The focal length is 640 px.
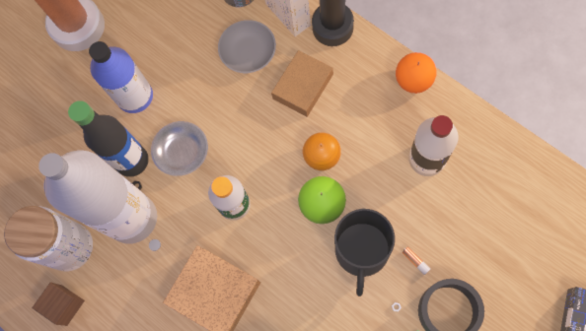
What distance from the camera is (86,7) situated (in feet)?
3.815

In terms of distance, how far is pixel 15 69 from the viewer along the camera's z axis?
3.860ft

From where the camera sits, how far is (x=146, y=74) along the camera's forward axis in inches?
45.49

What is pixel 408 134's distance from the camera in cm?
108.9

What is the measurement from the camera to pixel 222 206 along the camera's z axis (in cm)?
98.5

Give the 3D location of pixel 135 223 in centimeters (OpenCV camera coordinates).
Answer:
(-24.2, 8.9, 99.1)

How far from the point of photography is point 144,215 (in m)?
1.012

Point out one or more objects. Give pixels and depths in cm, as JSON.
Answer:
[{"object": "box", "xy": [212, 293], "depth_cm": 99.3}, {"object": "jar", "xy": [47, 238], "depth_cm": 92.8}]

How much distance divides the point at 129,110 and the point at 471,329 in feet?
2.193

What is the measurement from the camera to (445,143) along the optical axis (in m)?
0.941

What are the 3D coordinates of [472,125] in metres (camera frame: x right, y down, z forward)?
(0.303, -0.068, 1.085)

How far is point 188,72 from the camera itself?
1.151m

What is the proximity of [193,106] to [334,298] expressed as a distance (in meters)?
0.412

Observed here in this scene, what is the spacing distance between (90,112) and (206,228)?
283mm
